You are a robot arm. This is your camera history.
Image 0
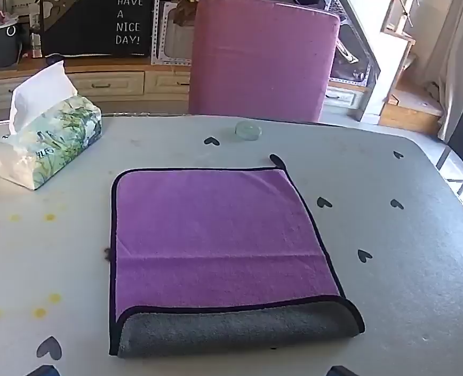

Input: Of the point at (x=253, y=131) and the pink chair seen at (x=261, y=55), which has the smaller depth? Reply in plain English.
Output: When the point at (x=253, y=131) and the pink chair seen at (x=261, y=55) are compared by distance to the camera, the closer is the point at (x=253, y=131).
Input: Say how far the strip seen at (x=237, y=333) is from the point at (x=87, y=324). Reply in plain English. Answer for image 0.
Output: A string stretched from the strip seen at (x=237, y=333) to the point at (x=87, y=324) would measure 16.5 centimetres.
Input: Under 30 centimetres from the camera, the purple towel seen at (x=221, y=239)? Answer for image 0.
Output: no
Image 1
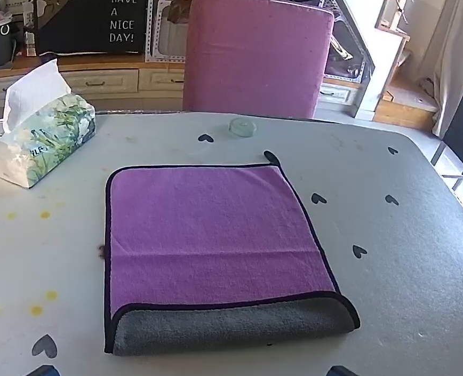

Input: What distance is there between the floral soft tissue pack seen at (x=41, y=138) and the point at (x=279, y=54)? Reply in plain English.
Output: distance from the floral soft tissue pack seen at (x=41, y=138) to the point at (x=279, y=54) is roughly 168.1 centimetres
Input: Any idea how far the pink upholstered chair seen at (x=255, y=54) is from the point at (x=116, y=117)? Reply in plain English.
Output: Going straight from the pink upholstered chair seen at (x=255, y=54) to the point at (x=116, y=117) covers 140.3 centimetres.
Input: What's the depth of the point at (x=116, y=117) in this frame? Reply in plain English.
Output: Seen from the camera, the point at (x=116, y=117) lies at a depth of 71.9 centimetres.
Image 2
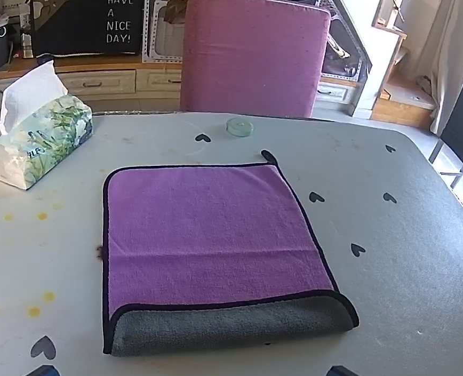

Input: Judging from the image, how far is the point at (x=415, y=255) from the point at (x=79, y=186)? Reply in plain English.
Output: The distance of the point at (x=415, y=255) from the point at (x=79, y=186) is about 53.1 centimetres.
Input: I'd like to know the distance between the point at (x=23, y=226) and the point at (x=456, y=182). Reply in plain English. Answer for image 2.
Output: Taking depth into account, the point at (x=23, y=226) and the point at (x=456, y=182) are 238.3 centimetres apart.
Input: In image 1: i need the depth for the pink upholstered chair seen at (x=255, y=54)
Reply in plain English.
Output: The camera sees the pink upholstered chair seen at (x=255, y=54) at a depth of 196.4 centimetres.
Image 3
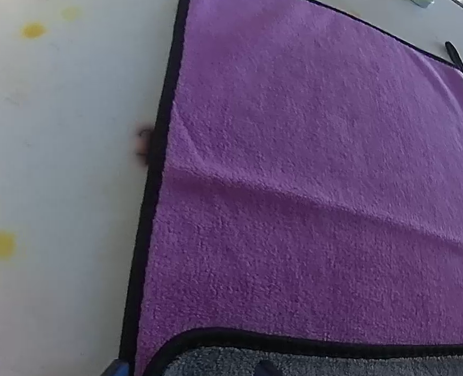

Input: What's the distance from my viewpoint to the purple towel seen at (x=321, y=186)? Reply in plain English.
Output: The purple towel seen at (x=321, y=186) lies at roughly 22.6 centimetres from the camera.
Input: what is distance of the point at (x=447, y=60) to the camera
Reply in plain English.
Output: The photo places the point at (x=447, y=60) at a depth of 35.5 centimetres.
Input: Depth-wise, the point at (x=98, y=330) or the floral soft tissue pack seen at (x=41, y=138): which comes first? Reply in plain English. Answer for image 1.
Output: Comparing how far the point at (x=98, y=330) and the floral soft tissue pack seen at (x=41, y=138) are from the camera, the nearer is the point at (x=98, y=330).
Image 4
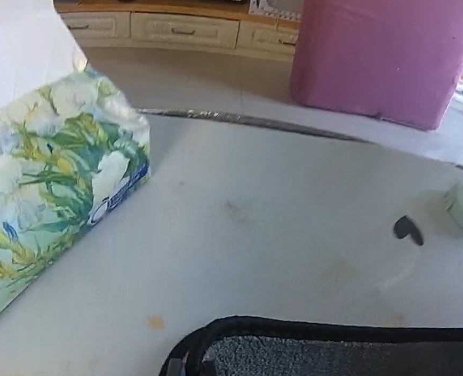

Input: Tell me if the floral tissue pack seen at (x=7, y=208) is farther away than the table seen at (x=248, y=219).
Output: no
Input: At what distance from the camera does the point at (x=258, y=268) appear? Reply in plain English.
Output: The point at (x=258, y=268) appears at a camera distance of 23.7 centimetres.
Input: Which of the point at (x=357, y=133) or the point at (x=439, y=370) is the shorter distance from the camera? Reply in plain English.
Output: Of the point at (x=357, y=133) and the point at (x=439, y=370), the one in front from the camera's view is the point at (x=439, y=370).
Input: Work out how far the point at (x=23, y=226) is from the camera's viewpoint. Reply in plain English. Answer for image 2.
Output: The point at (x=23, y=226) appears at a camera distance of 48.0 centimetres.
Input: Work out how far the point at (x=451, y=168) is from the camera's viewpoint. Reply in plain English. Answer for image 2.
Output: The point at (x=451, y=168) lies at roughly 233.1 centimetres from the camera.
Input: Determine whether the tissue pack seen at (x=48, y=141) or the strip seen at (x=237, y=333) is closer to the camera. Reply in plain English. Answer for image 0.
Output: Of the strip seen at (x=237, y=333) and the tissue pack seen at (x=48, y=141), the one nearer the lens is the strip.
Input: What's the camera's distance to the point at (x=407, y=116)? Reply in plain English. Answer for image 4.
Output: The point at (x=407, y=116) has a depth from the camera of 169.2 centimetres.
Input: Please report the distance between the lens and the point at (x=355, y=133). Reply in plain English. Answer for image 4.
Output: The estimated depth of the point at (x=355, y=133) from the camera is 159.8 centimetres.
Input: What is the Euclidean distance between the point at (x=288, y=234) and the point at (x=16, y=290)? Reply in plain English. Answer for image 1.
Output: Going straight from the point at (x=288, y=234) to the point at (x=16, y=290) covers 36.8 centimetres.
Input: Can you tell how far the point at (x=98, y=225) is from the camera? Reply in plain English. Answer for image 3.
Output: From the lens, the point at (x=98, y=225) is about 18.0 centimetres away.
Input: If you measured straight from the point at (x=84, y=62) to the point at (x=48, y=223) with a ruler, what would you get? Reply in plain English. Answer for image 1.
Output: Taking depth into account, the point at (x=84, y=62) and the point at (x=48, y=223) are 182.1 centimetres apart.
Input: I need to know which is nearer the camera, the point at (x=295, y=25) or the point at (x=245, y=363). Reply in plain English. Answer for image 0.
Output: The point at (x=295, y=25) and the point at (x=245, y=363) differ in depth, and the closer of them is the point at (x=245, y=363).
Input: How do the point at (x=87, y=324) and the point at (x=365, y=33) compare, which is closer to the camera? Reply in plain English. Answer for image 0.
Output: Between the point at (x=87, y=324) and the point at (x=365, y=33), the one that comes first in depth is the point at (x=87, y=324).
